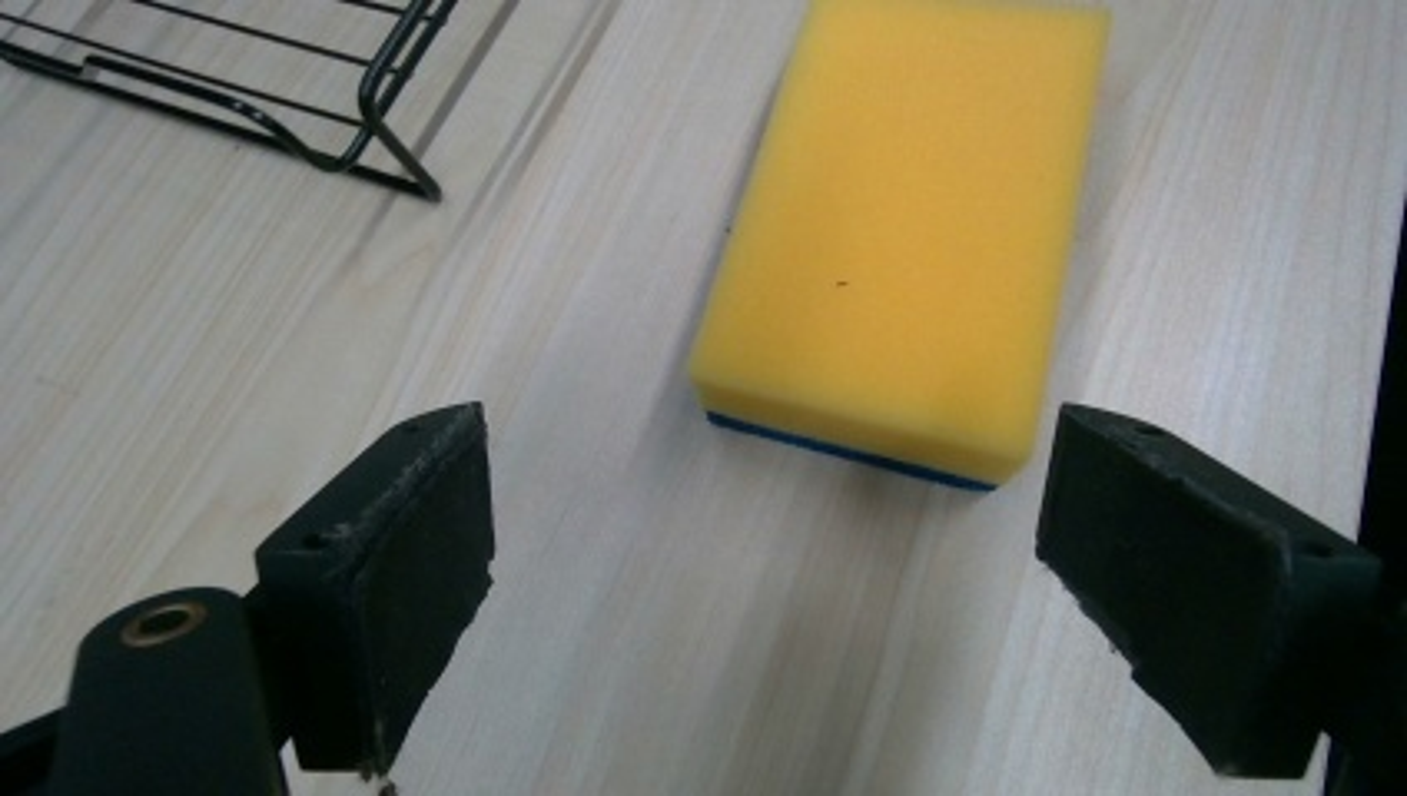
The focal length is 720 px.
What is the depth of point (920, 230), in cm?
15.0
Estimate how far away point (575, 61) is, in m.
0.23
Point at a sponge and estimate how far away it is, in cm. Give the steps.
Pixel: (904, 250)
Edge pixels: (745, 196), (1066, 252)
Apparent size = sqrt((1066 - 745)^2 + (252 - 196)^2) = 326 px
True size ≈ 6.7 cm
Depth = focal length * true size / apparent size = 720 * 6.7 / 326 = 14.8 cm
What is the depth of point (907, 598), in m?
0.16
